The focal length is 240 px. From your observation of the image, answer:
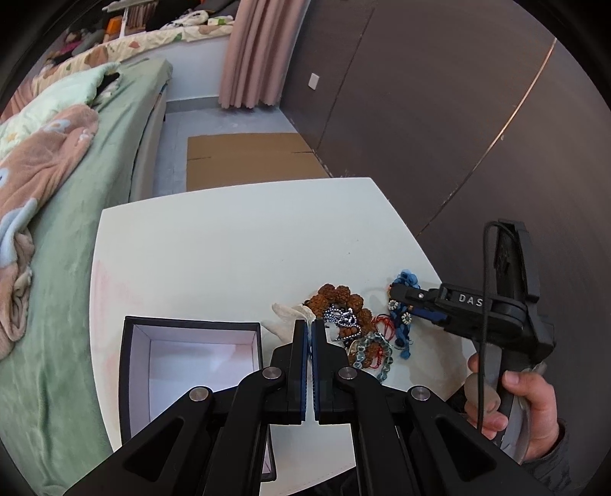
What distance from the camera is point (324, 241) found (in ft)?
0.946

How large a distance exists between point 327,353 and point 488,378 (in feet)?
0.525

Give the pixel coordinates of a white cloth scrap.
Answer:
(288, 315)

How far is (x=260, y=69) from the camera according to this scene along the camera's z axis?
3.423ft

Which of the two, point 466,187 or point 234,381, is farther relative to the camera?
point 466,187

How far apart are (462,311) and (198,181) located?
1.019 meters

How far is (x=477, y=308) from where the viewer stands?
14.3cm

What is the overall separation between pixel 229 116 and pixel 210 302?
150.1cm

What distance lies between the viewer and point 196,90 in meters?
1.115

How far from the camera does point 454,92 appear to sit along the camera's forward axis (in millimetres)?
433

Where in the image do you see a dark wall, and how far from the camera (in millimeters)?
(439,115), 511 millimeters

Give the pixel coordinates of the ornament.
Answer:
[402, 308]

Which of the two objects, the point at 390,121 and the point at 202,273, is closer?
the point at 202,273

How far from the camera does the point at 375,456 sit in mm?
42

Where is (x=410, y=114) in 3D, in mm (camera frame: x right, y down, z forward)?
(339, -495, 602)

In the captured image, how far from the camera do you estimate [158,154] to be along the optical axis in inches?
36.21

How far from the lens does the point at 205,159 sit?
0.972 m

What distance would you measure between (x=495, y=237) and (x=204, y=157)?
120.5cm

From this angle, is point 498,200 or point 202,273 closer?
point 202,273

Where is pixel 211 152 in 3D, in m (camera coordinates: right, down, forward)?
(-0.477, -0.560, 1.006)
